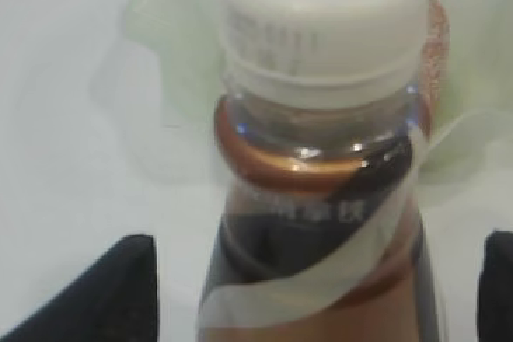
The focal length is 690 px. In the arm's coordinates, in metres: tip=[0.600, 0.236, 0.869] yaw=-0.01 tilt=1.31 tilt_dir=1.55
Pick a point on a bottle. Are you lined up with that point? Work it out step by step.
Bottle: pixel (320, 327)
Spot straight below the gripper: (319, 282)
Offset right in the image ≈ 0.001 m
Offset up in the image ≈ -0.002 m
Image right, in the arm's axes = (cos(yaw), sin(yaw)) = (cos(-0.01), sin(-0.01)) = (1.000, -0.010)
Image up, in the arm's axes = (-sin(yaw), cos(yaw)) = (0.010, 1.000)
Move = offset right × image right + offset up × image up = 0.001 × (1.000, -0.010) + (-0.002) × (0.010, 1.000) = (0.001, -0.002) m
Target = tip + move = (0.600, 0.236) + (0.001, -0.002) = (0.601, 0.234) m
Distance to move = √(0.001² + (-0.002)²) = 0.002 m
Lined up (within 0.02 m)? 0.002 < 0.02, so yes
